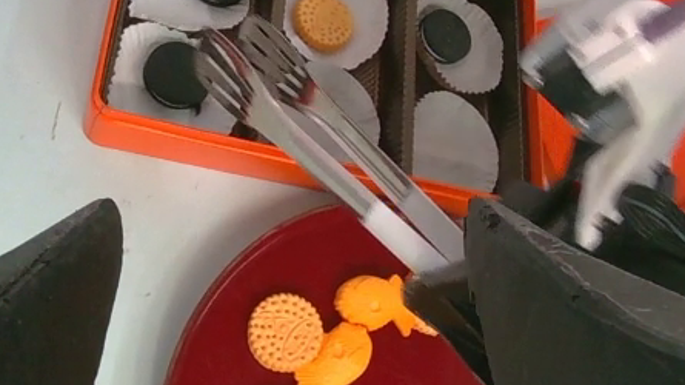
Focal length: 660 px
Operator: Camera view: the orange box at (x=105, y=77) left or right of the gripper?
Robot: Hmm, left.
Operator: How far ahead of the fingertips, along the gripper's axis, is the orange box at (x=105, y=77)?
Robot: I'd say 7.6 inches.
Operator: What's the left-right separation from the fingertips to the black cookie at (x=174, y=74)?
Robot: I'd say 3.2 inches left.
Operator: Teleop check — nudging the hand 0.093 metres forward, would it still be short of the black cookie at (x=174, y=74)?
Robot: Yes.
